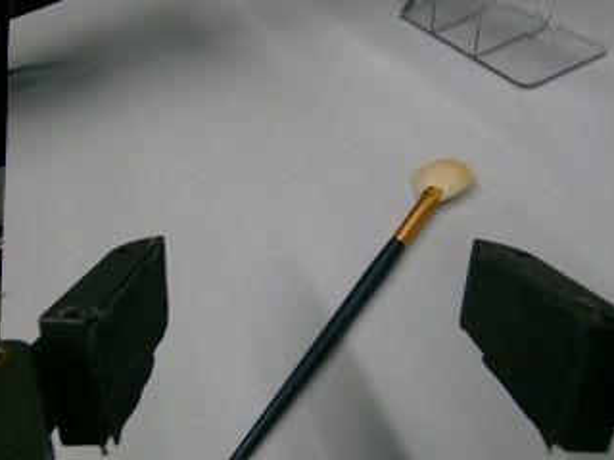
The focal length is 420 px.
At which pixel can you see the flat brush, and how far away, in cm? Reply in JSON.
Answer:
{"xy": [367, 278], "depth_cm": 17.5}

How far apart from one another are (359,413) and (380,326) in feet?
0.11

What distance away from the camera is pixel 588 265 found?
6.67 inches

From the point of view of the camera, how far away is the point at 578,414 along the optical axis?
6.9 centimetres

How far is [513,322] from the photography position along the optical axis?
83 mm

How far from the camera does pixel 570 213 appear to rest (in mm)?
186

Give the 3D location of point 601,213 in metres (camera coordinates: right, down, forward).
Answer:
(0.122, -0.007, 0.183)

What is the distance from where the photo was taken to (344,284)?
0.18 m

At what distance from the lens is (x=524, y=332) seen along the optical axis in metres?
0.08

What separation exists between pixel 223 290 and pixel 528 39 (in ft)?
0.79

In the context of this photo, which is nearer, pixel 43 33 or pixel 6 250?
pixel 6 250

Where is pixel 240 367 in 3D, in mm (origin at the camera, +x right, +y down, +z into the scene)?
(-27, 54, 164)

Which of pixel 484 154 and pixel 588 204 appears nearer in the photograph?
pixel 588 204

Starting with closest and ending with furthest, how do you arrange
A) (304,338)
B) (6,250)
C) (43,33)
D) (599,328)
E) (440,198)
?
1. (599,328)
2. (304,338)
3. (440,198)
4. (6,250)
5. (43,33)

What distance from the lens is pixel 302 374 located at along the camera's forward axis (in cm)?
15.5

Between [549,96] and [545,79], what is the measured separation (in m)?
0.01

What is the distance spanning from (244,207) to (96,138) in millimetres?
141

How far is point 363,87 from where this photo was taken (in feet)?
0.88
